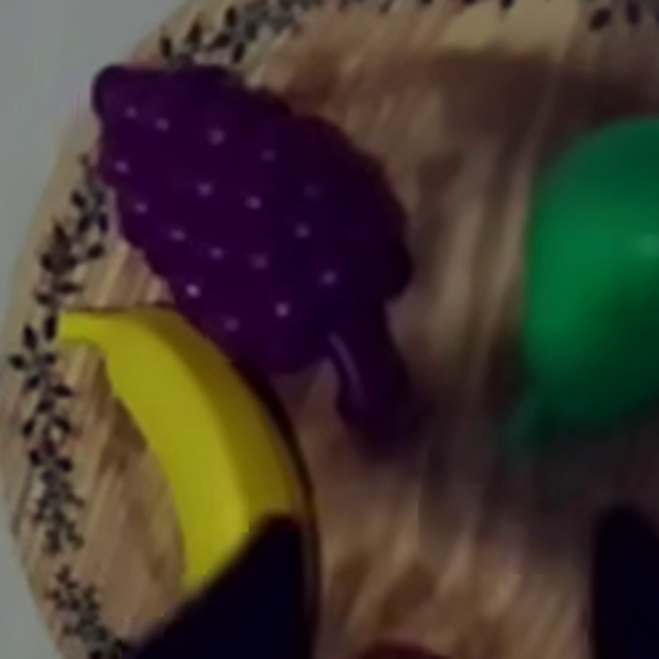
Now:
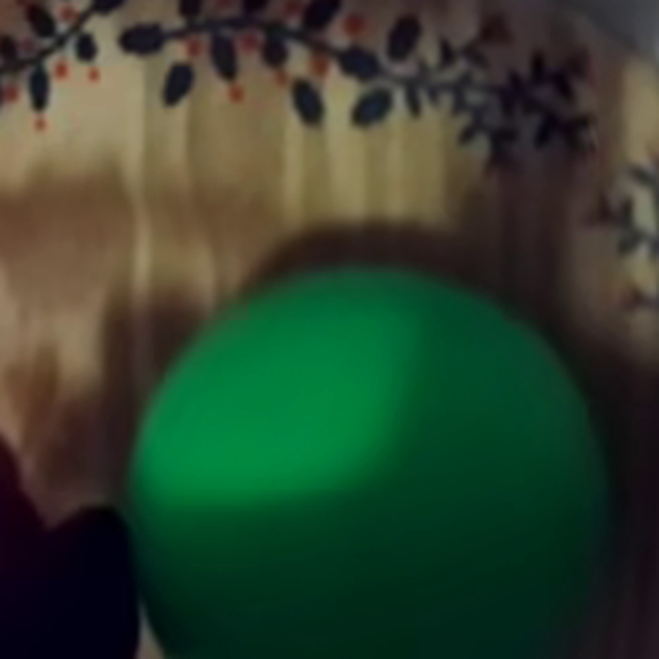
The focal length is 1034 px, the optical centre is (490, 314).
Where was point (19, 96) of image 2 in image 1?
out of view
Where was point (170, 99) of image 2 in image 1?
[593, 26]
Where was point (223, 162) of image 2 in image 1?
[616, 69]
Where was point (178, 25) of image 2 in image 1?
out of view
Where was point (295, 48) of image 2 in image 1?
out of view
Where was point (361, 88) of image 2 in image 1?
out of view
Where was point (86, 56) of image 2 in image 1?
out of view
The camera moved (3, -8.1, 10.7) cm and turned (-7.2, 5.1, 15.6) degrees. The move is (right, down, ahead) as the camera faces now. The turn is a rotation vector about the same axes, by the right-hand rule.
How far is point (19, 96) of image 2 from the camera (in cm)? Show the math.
Match in image 1: out of view, so can't triangulate
Depth by eye ≈ 16.6 cm
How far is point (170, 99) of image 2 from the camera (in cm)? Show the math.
Match in image 1: (593, 26)
Lens distortion: too large to triangulate
Depth by eye ≈ 16.1 cm
